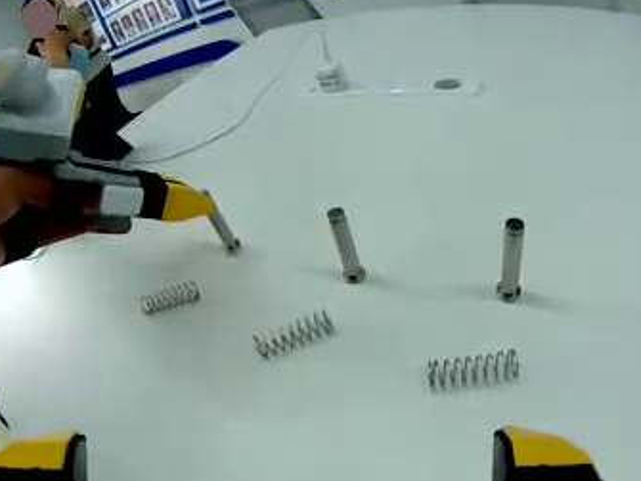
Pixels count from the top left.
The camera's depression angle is 39 deg.
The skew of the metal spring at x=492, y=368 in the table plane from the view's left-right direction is 6 deg.
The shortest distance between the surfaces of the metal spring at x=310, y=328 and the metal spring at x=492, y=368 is 6.9 centimeters.
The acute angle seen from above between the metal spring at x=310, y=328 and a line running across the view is 15 deg.
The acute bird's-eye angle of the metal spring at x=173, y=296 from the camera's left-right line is 10 deg.
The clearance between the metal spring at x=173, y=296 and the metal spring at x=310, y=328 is 8.1 centimeters.
